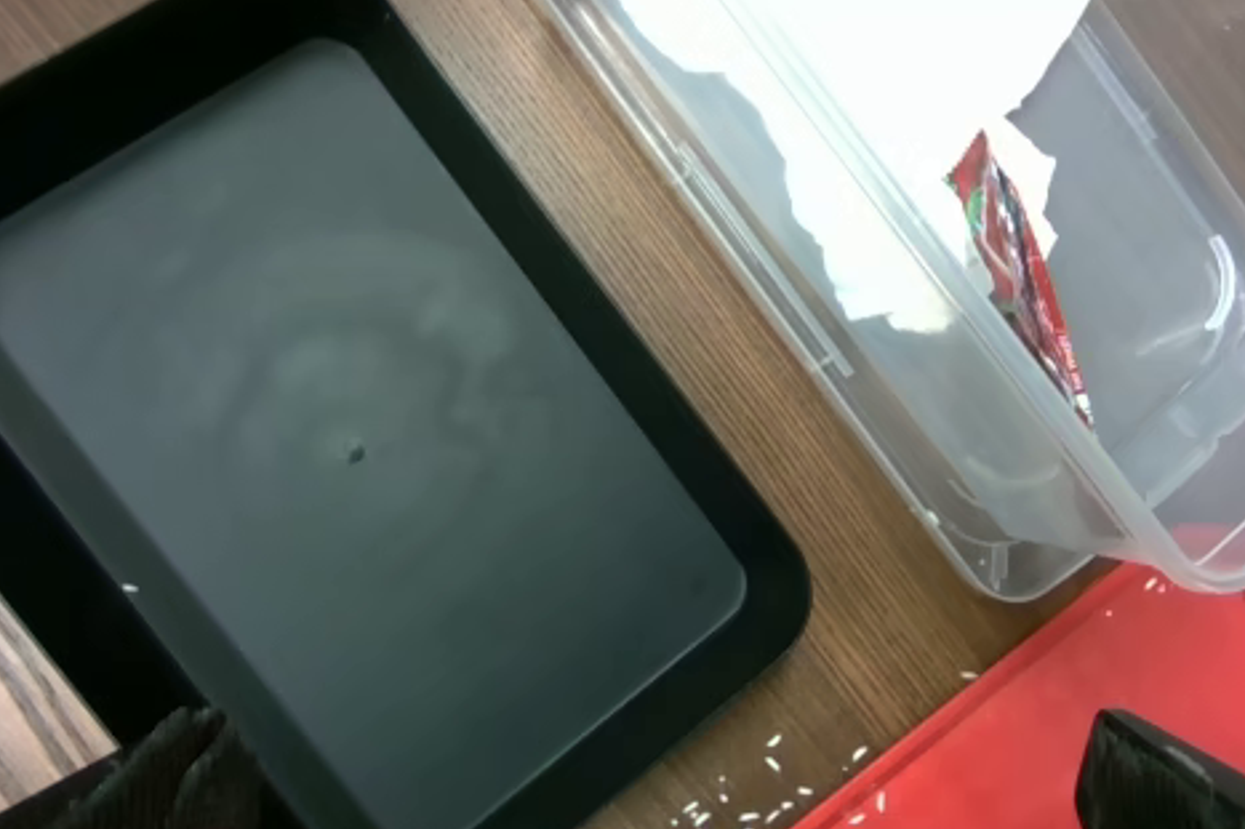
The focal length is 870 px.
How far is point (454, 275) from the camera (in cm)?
30.0
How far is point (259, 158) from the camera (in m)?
0.291
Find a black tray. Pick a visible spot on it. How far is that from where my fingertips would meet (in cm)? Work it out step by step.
Where the fingertips would meet: pixel (660, 756), depth ≈ 9.5 cm
Black tray: pixel (361, 510), depth ≈ 28.8 cm
Ahead = object depth - fingertip depth = 28.8 - 9.5 = 19.3 cm
Right of the fingertips ≈ -10.1 cm
Down from the fingertips ≈ -1.4 cm
Distance = √(ahead² + right² + down²) = √(19.3² + (-10.1)² + (-1.4)²) = 21.8 cm
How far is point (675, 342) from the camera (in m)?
0.314
